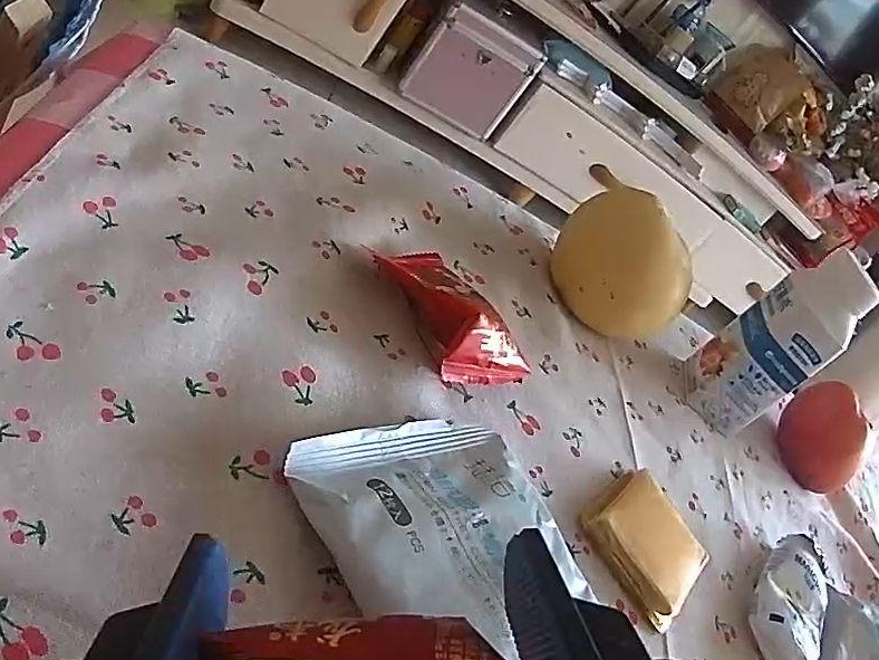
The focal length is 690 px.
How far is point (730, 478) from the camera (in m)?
0.357
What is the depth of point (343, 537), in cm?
19.0
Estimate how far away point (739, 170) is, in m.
1.341
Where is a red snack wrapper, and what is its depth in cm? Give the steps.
Location: (466, 335)
Endpoints: (422, 331), (481, 297)
Size in the image = √((481 - 422)² + (331 - 297)²) = 68 px
Real size ≈ 2.8 cm
Depth = focal length × real size / size in the image = 690 × 2.8 / 68 = 28.4 cm
